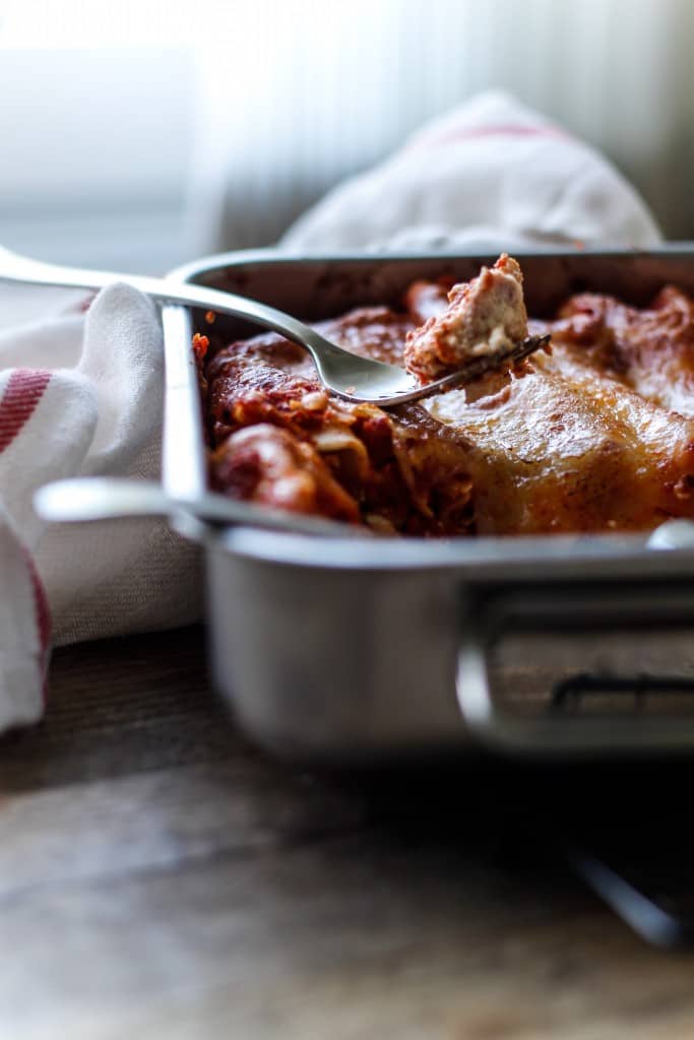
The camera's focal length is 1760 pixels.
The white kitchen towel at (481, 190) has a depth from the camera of 82 cm.
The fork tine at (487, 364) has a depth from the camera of 56 cm.
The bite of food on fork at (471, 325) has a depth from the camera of 56 cm.
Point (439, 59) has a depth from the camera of 111 cm.
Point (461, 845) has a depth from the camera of 48 cm.
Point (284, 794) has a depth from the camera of 49 cm.
